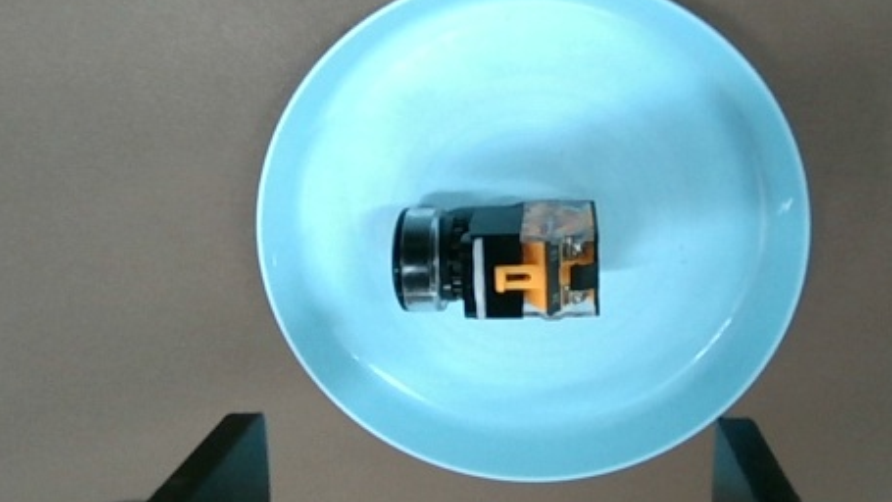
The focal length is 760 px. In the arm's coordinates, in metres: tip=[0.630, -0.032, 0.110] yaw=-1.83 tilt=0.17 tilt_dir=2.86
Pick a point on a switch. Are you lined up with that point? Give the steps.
Switch: at (502, 261)
Spot straight below the gripper: (505, 301)
Gap right in the image: about -0.002 m
Gap up in the image: about 0.014 m
Image right, in the arm's axes = (cos(yaw), sin(yaw)) = (cos(-1.83), sin(-1.83)) = (-0.256, -0.967)
Image up, in the arm's axes = (-sin(yaw), cos(yaw)) = (0.967, -0.256)
Move = gap right * image right + gap up * image up = -0.002 * (-0.256, -0.967) + 0.014 * (0.967, -0.256) = (0.014, -0.002) m
Goal = tip + move = (0.630, -0.032) + (0.014, -0.002) = (0.644, -0.034) m
Length of the move = sqrt(0.014^2 + (-0.002)^2) = 0.014 m
Lined up (within 0.02 m)? 0.014 < 0.02, so yes
